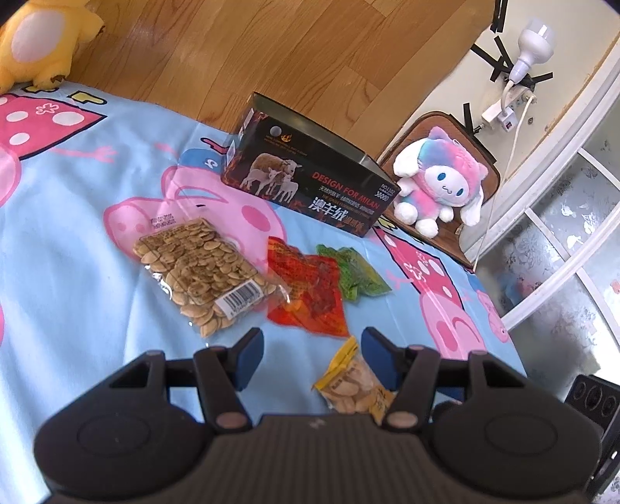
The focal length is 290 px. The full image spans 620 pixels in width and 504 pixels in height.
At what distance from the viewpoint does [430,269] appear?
0.465 meters

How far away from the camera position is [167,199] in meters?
0.208

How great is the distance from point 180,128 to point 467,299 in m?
0.535

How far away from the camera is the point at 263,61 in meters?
0.369

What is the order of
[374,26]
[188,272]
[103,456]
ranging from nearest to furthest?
1. [103,456]
2. [188,272]
3. [374,26]

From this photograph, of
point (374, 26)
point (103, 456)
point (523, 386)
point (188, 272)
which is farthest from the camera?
point (374, 26)

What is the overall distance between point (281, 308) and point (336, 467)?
0.157 m

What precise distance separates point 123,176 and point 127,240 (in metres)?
0.076

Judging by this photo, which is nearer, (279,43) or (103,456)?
(103,456)

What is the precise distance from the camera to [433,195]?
507mm

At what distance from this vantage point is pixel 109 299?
0.127 metres

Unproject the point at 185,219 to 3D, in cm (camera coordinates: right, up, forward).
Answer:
(-10.2, 3.7, 20.8)

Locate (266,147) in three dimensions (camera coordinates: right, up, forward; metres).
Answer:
(-0.048, 0.114, 0.257)

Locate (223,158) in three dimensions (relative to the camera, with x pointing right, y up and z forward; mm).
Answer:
(-111, 129, 314)

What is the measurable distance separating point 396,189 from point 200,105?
31.2cm

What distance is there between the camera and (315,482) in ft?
0.135

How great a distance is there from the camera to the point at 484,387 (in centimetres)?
6.7

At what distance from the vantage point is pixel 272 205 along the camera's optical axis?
29.9cm

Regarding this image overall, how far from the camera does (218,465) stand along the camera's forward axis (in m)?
0.043

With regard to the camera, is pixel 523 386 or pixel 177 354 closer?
pixel 523 386

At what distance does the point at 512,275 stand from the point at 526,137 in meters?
0.390

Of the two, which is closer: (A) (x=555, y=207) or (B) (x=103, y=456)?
(B) (x=103, y=456)

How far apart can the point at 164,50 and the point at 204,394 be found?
47.7 centimetres
